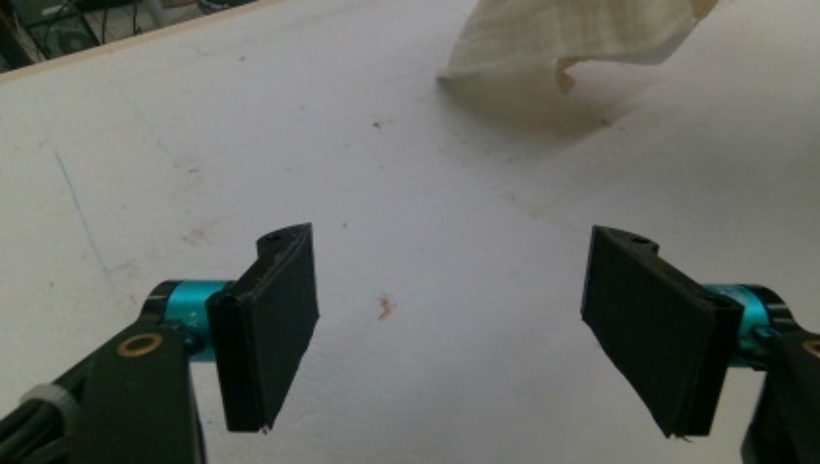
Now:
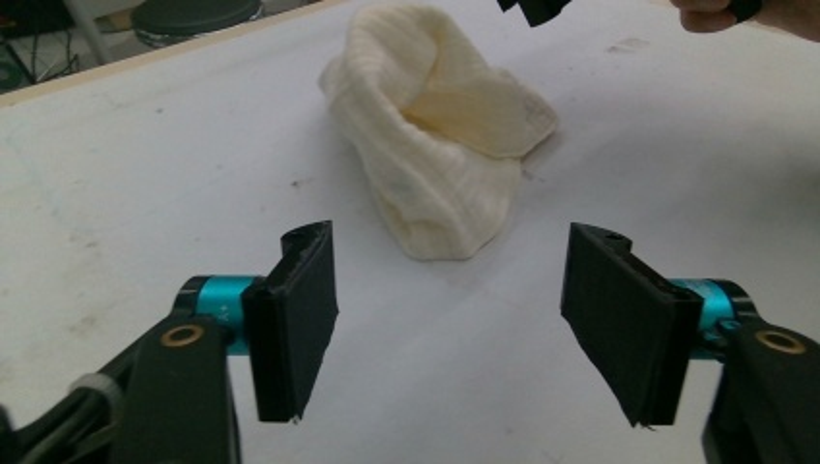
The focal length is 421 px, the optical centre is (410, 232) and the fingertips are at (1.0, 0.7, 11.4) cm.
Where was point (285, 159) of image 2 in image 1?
[366, 102]
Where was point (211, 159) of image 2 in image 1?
[295, 101]
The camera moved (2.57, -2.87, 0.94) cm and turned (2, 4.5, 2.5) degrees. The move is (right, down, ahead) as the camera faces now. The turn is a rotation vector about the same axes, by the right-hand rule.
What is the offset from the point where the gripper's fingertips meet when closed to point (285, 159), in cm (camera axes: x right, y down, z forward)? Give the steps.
In image 1: (366, 102)
Lens distortion: small
With the camera's turn undone = (366, 102) rotated by (-2, -4.5, -2.5) degrees = (327, 119)
Shift in x = 327 - 285 = 42 px
Pixels from centre = 327 - 410 = -83 px
Depth = (focal length * move right - pixels from centre * move ahead) / shift = (421 * 2.57 - (-83) * 0.94) / 42 = (1081.97 - (-78.02)) / 42 = 1159.99 / 42 = 27.6 cm
Right of the camera = (x - centre x) * depth / focal length = (285 - 410) * 27.6 / 421 = -8.2 cm
Down from the camera = (y - centre y) * depth / focal length = (159 - 232) * 27.6 / 421 = -4.8 cm
Offset = (right, down, depth) - fingertips = (-8.2, -4.8, 27.6) - (1.0, 0.7, 11.4) = (-9.2, -5.5, 16.2) cm
Would closing now pinch that exact spot? no
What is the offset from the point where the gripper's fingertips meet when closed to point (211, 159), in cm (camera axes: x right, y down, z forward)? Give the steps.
In image 1: (295, 101)
Lens distortion: small
With the camera's turn undone = (295, 101) rotated by (-2, -4.5, -2.5) degrees = (255, 120)
Shift in x = 255 - 211 = 44 px
Pixels from centre = 255 - 410 = -155 px
Depth = (focal length * move right - pixels from centre * move ahead) / shift = (421 * 2.57 - (-155) * 0.94) / 44 = (1081.97 - (-145.7)) / 44 = 1227.67 / 44 = 27.9 cm
Right of the camera = (x - centre x) * depth / focal length = (211 - 410) * 27.9 / 421 = -13.2 cm
Down from the camera = (y - centre y) * depth / focal length = (159 - 232) * 27.9 / 421 = -4.8 cm
Offset = (right, down, depth) - fingertips = (-13.2, -4.8, 27.9) - (1.0, 0.7, 11.4) = (-14.2, -5.5, 16.5) cm
Would closing now pinch that exact spot? no
